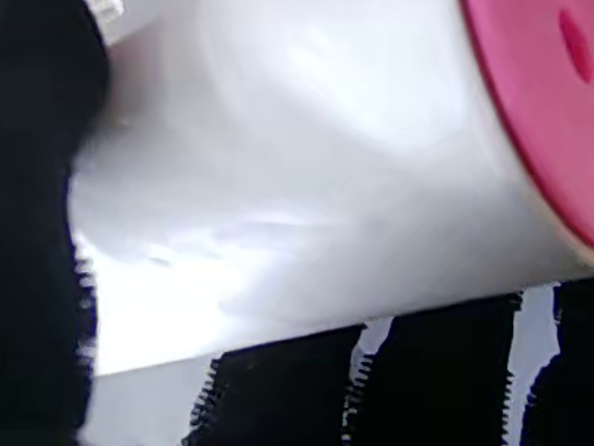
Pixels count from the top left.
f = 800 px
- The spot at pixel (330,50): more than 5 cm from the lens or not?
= yes
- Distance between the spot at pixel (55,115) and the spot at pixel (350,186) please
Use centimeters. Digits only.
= 3
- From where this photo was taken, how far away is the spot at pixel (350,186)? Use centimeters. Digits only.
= 9
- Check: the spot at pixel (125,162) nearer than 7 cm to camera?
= no
